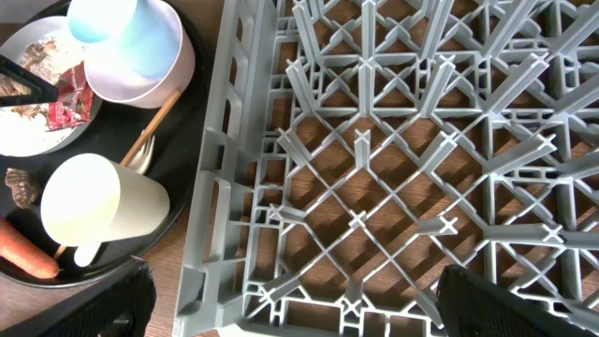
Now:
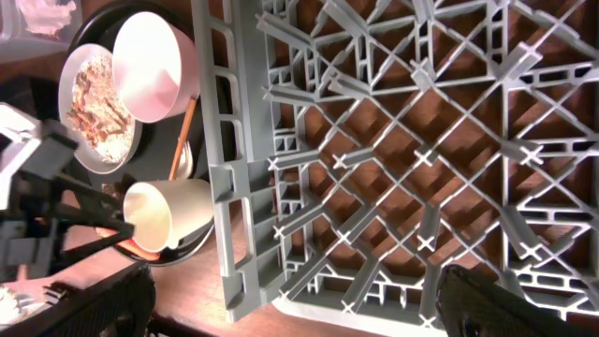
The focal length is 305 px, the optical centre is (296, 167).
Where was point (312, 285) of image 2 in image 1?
[276, 312]
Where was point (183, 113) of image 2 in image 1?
[158, 107]
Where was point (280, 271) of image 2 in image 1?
[237, 294]
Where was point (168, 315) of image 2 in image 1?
out of view
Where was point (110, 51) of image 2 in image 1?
hidden
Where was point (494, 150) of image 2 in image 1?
[477, 176]
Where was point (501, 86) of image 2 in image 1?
[486, 118]
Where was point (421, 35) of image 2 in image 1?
[421, 68]
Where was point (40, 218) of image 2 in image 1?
out of view
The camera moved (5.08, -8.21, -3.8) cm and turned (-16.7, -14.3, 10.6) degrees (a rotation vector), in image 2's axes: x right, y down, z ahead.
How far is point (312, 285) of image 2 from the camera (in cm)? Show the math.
Same point in image 1: (276, 312)
Lens distortion: small
Corrected for the turn = (276, 312) rotated by (16.7, 14.3, -10.6) degrees = (369, 210)
Disparity in y = 210 - 285 = -75 px
Pixels from centre = 210 - 167 = 43 px
Depth = (focal length * move down - pixels from centre * move ahead) / disparity = (305 * (-8.21) - 43 * (-3.8)) / (-75) = (-2504.05 - (-163.4)) / (-75) = -2340.65 / (-75) = 31.2 cm
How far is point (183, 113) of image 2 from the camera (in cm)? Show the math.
Same point in image 1: (158, 107)
Lens distortion: small
Corrected for the turn = (158, 107) rotated by (16.7, 14.3, -10.6) degrees = (217, 37)
Disparity in y = 37 - 113 = -76 px
Pixels from centre = 37 - 167 = -130 px
Depth = (focal length * move down - pixels from centre * move ahead) / disparity = (305 * (-8.21) - (-130) * (-3.8)) / (-76) = (-2504.05 - 494) / (-76) = -2998.05 / (-76) = 39.4 cm
